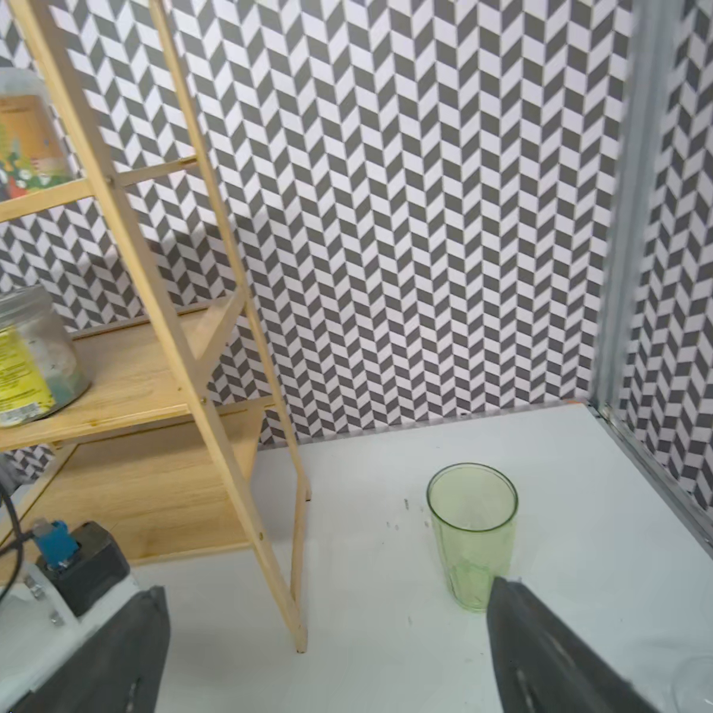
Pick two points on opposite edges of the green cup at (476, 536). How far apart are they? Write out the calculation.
True size: about 6.8 cm
Edges: (438, 545), (515, 527)
Apparent size = sqrt((515 - 438)^2 + (545 - 527)^2) = 79 px
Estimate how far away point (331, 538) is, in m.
0.540
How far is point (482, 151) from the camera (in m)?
0.523
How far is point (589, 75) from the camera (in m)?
0.475
